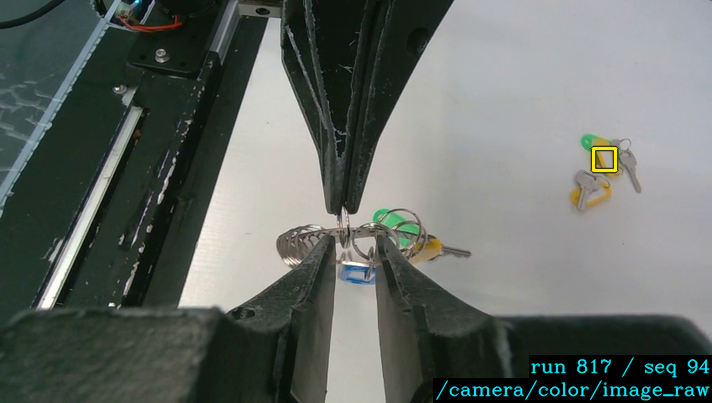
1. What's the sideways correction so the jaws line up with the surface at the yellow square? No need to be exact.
Right by 0.28 metres
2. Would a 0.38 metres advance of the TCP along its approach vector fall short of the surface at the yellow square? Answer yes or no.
No
